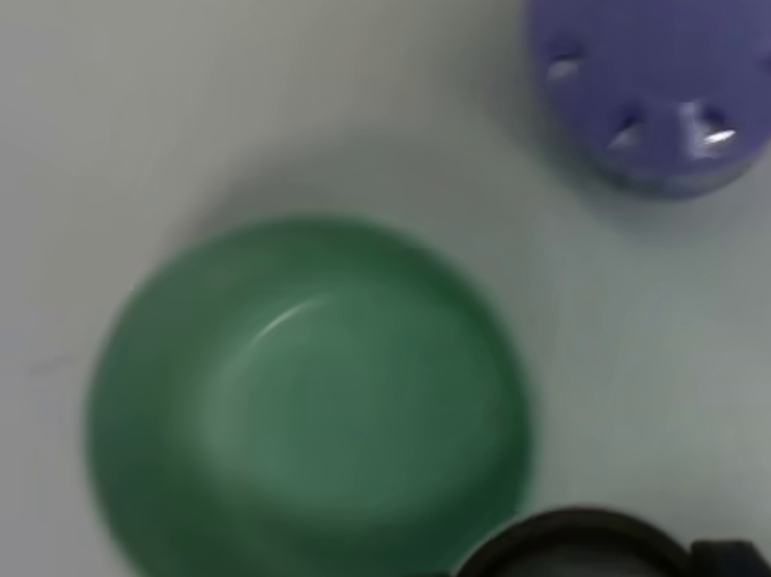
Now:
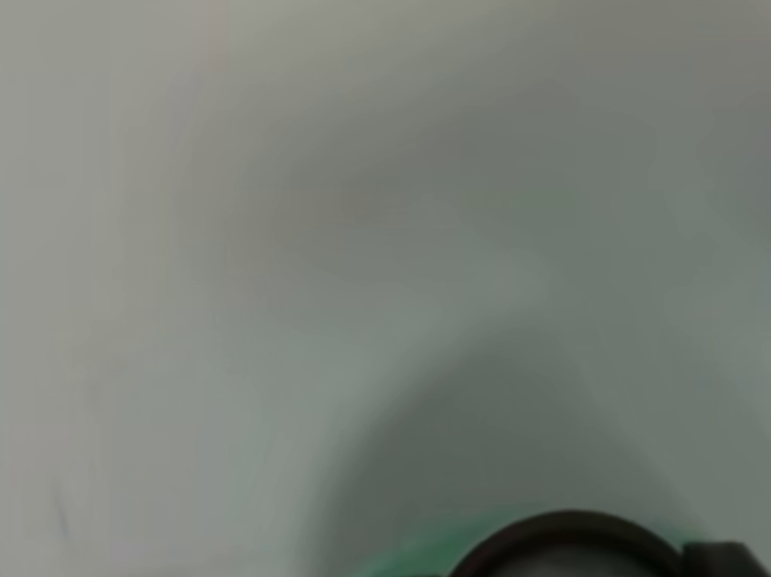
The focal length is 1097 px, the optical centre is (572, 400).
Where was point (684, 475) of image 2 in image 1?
[430, 228]
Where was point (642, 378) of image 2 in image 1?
[393, 168]
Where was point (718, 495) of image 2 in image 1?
[454, 238]
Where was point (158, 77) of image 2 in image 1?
[39, 14]
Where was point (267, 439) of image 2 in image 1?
[142, 243]
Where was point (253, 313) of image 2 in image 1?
[121, 160]
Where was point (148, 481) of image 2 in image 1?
[63, 282]
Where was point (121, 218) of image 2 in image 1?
[24, 110]
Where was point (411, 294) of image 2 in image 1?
[229, 134]
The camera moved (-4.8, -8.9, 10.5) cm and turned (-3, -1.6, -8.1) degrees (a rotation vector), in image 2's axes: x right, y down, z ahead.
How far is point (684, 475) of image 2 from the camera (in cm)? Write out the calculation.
Match in image 1: (430, 228)
Lens distortion: small
Without the rotation = (430, 228) rotated by (3, 1.6, 8.1) degrees = (490, 153)
Parallax in y = 153 - 475 = -322 px
Pixels from centre = 153 - 400 = -247 px
Depth = (focal length × move down - pixels from centre × move ahead) / parallax = (1097 × (-8.9) - (-247) × 10.5) / (-322) = (-9763.3 - (-2593.5)) / (-322) = -7169.8 / (-322) = 22.3 cm
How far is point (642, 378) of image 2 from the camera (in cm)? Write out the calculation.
Match in image 1: (393, 168)
Lens distortion: small
Without the rotation = (393, 168) rotated by (3, 1.6, 8.1) degrees = (461, 87)
Parallax in y = 87 - 378 = -291 px
Pixels from centre = 87 - 400 = -313 px
Depth = (focal length × move down - pixels from centre × move ahead) / parallax = (1097 × (-8.9) - (-313) × 10.5) / (-291) = (-9763.3 - (-3286.5)) / (-291) = -6476.8 / (-291) = 22.3 cm
